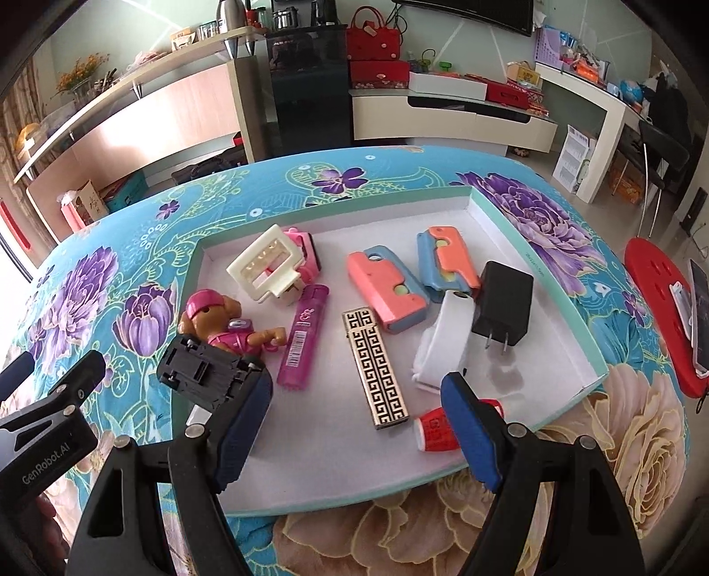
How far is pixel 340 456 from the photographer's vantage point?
5.70 inches

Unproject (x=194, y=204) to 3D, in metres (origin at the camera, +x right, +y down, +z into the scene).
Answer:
(-0.213, -0.134, 0.303)

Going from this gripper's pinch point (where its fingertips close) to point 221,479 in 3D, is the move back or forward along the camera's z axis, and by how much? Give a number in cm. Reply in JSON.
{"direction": "back", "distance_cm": 7.1}

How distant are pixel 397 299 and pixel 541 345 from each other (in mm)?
124

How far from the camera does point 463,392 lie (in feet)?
0.28

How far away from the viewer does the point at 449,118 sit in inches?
41.73

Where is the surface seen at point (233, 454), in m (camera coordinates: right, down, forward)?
(-0.038, 0.047, 0.071)

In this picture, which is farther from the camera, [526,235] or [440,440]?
[526,235]

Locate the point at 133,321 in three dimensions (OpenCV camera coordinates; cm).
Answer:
(-22.4, 1.7, 21.0)

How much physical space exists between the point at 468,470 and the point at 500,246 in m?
0.20

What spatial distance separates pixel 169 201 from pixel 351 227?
290 millimetres

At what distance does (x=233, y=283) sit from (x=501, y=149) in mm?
1717

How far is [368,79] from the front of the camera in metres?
1.00

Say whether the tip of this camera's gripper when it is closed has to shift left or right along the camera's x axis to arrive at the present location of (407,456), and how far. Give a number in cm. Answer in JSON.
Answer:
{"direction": "right", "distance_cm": 3.1}

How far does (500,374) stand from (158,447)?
0.641ft

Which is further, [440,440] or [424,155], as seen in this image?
[424,155]

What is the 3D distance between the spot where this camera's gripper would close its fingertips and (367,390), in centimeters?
2.8

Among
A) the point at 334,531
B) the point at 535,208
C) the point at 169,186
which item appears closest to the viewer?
the point at 334,531

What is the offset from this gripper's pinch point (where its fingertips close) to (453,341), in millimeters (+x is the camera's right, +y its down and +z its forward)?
(52, -17, 7)

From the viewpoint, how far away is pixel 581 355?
0.15 meters

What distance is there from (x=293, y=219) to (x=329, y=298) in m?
0.09

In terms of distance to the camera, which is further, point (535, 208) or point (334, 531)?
point (535, 208)

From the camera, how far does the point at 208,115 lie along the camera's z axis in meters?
0.96

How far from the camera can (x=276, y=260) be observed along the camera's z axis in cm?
19.6

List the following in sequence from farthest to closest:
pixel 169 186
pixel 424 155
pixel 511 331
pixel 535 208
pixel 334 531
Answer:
pixel 169 186
pixel 424 155
pixel 535 208
pixel 511 331
pixel 334 531

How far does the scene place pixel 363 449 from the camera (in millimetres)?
147

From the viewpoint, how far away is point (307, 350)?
17.7cm
